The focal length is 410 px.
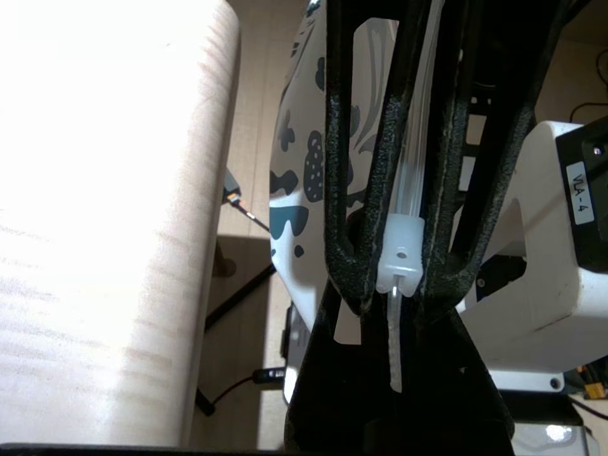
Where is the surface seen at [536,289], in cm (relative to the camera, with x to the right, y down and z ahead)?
(15.5, 4.1, 26.0)

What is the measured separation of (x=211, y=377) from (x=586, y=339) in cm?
81.5

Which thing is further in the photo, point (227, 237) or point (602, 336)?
point (227, 237)

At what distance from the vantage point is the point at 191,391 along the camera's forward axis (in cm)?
25.9

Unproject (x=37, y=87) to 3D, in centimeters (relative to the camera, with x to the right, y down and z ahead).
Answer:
(-17.5, -9.3, 28.8)

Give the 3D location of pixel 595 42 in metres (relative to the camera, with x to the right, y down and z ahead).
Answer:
(1.116, -0.711, 1.478)

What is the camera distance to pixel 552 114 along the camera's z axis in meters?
1.33

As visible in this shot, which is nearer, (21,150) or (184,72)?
(21,150)

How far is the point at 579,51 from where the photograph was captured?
146.1cm

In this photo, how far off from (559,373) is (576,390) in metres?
0.05

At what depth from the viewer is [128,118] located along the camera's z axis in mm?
286

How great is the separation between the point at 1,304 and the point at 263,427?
0.79 m

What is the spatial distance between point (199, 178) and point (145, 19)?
136 millimetres

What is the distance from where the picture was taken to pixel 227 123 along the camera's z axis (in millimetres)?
337

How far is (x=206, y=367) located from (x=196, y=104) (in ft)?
2.51

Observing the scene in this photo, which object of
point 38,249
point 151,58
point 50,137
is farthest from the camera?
point 151,58

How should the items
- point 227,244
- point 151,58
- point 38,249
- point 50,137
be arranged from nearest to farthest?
1. point 38,249
2. point 50,137
3. point 151,58
4. point 227,244

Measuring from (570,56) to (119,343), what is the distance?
1778mm

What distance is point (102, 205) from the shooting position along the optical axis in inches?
10.23

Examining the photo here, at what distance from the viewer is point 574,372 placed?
0.42m

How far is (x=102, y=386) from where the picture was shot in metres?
0.22

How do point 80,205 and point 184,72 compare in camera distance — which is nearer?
point 80,205

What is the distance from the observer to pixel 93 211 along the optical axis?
25.8 centimetres
